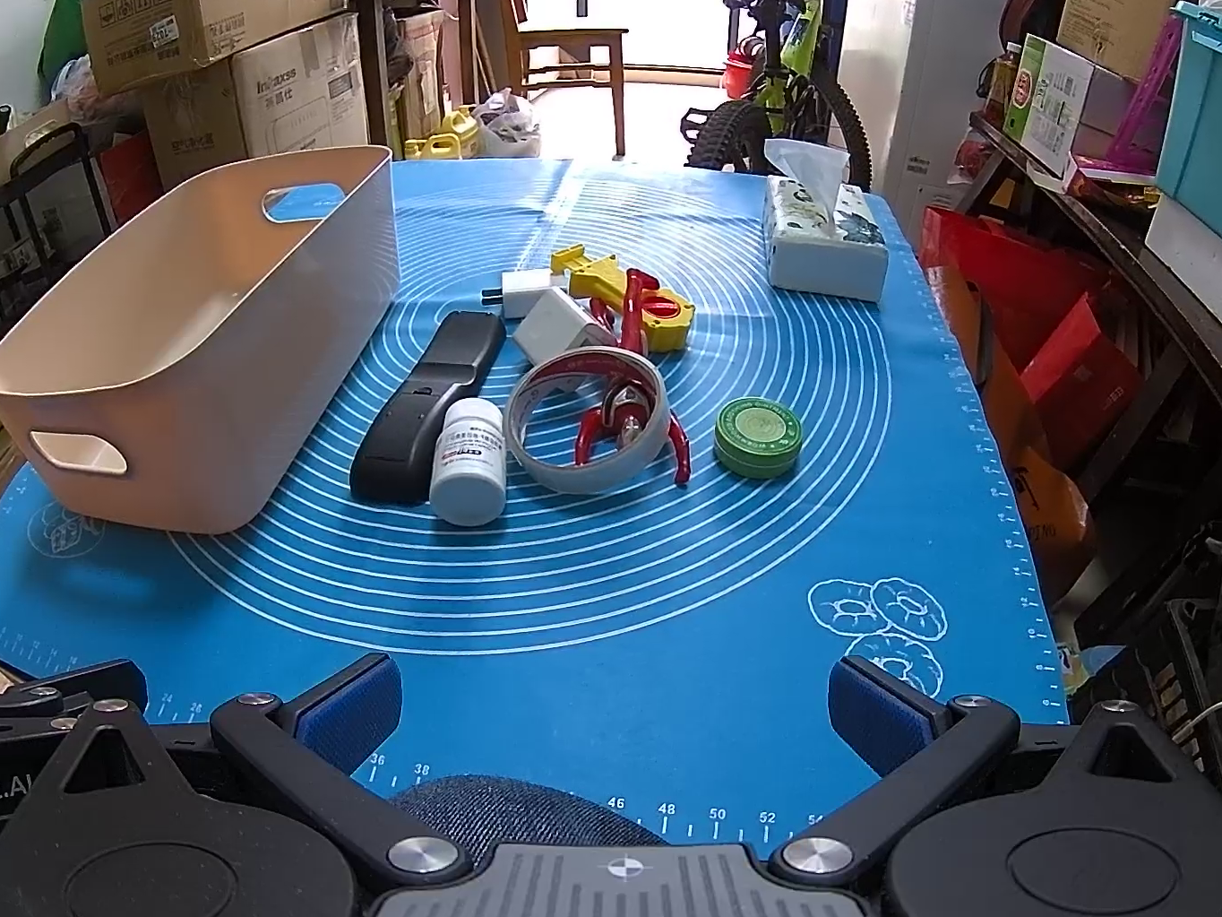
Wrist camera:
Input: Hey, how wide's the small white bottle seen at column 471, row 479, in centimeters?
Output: 3.5
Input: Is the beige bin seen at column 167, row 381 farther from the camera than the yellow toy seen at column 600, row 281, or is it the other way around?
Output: yellow toy
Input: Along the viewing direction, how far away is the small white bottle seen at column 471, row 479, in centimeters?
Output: 31.0
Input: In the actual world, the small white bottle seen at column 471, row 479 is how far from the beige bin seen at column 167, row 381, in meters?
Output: 0.151
